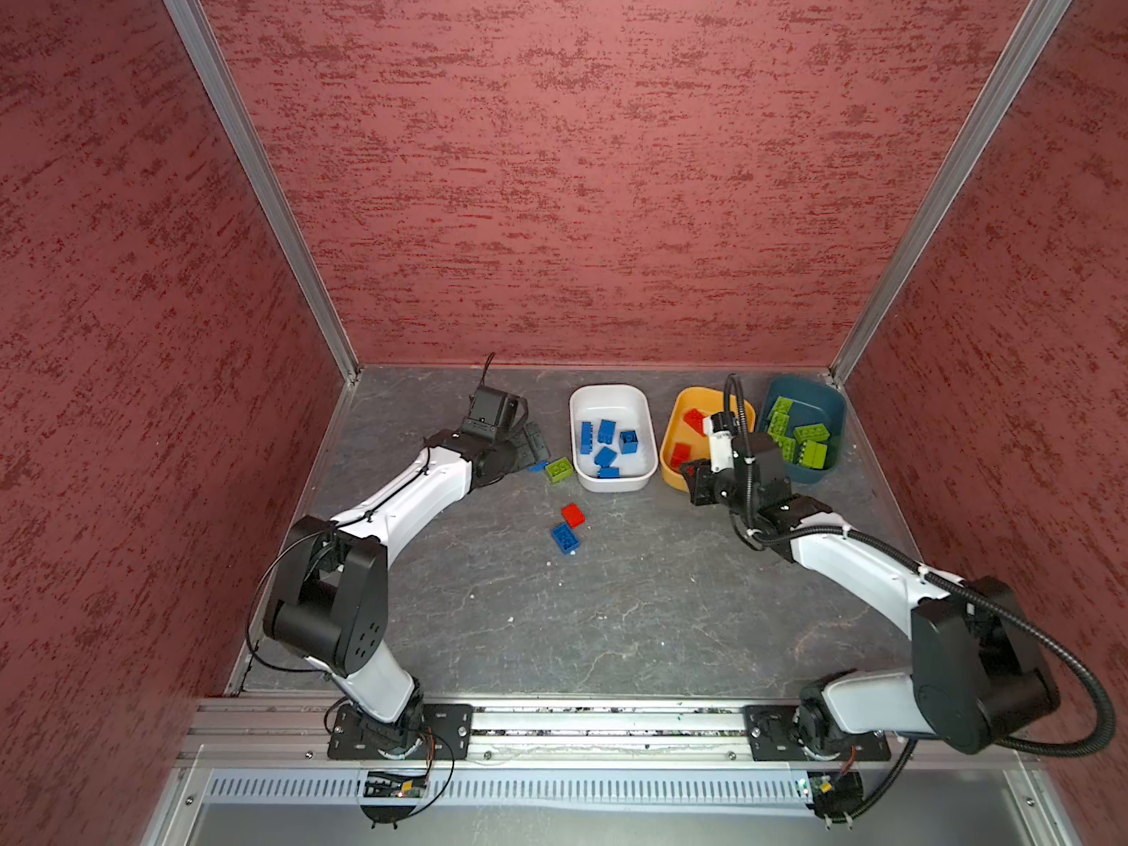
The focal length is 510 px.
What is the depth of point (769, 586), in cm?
90.9
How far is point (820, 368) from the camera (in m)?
1.279
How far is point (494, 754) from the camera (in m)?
0.744
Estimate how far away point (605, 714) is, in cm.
78.6
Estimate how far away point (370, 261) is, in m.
1.049
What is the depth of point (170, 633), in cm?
71.6
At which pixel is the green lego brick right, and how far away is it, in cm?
(782, 410), 113.6 cm
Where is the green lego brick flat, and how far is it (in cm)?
(813, 432), 109.8 cm
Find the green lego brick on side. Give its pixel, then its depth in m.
(813, 455), 1.044 m
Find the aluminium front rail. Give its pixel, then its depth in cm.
(228, 732), 77.0 cm
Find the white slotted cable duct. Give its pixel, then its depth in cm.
(725, 784), 72.0 cm
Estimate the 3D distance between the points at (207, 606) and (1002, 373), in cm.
129.6
